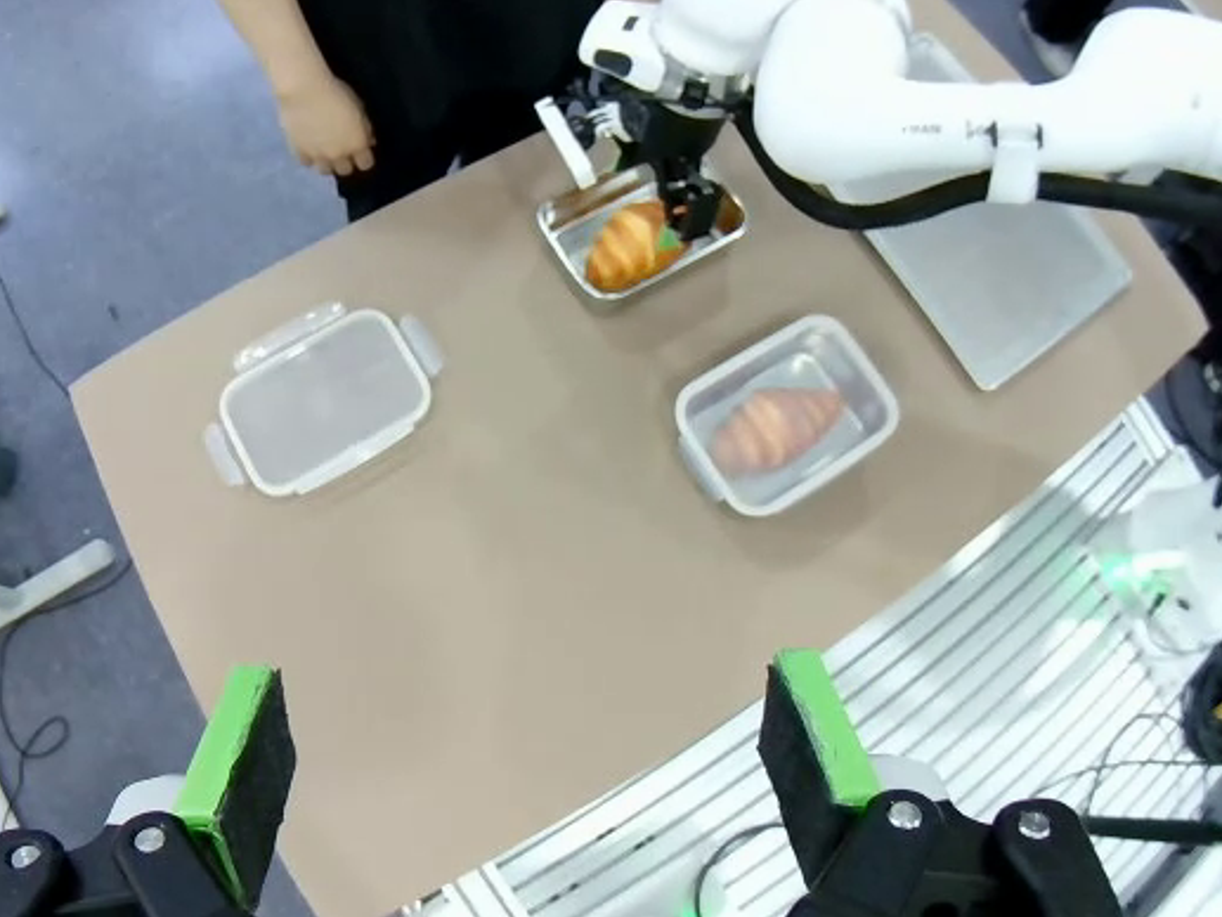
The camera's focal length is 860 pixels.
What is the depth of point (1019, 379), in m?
0.81
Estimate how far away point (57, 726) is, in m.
1.52
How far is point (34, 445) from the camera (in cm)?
170.4
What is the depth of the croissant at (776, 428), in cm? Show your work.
Physical span ≈ 6.7 cm
Edge pixels: (754, 395), (795, 456)
Span in the image = √((795 − 754)² + (456 − 395)²) = 73 px
Depth = focal length × physical span ÷ span in the image = 860 × 6.7 ÷ 73 = 78.9 cm
